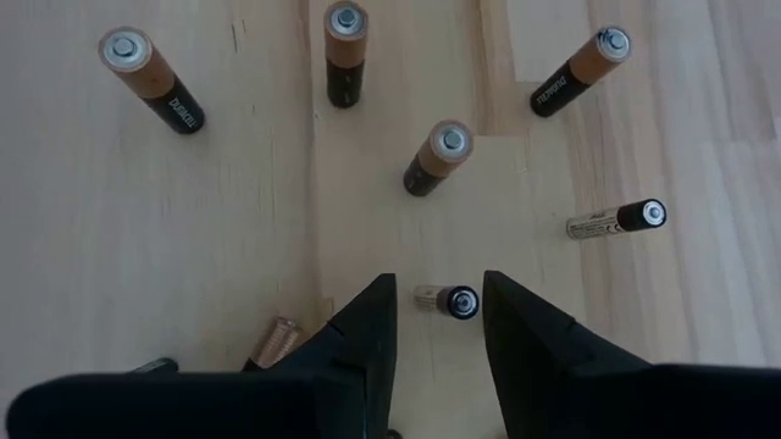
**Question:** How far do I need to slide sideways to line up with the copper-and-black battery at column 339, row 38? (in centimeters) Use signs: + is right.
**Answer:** -2.7

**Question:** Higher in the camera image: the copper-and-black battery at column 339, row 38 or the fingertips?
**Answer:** the copper-and-black battery at column 339, row 38

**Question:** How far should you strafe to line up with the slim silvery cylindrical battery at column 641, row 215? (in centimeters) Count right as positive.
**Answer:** +7.4

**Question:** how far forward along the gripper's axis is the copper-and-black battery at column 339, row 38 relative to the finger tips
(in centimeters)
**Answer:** 3.8

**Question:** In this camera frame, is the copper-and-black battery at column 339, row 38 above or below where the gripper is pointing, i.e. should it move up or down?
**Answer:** up

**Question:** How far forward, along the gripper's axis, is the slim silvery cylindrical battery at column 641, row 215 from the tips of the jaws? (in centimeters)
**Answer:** 3.1

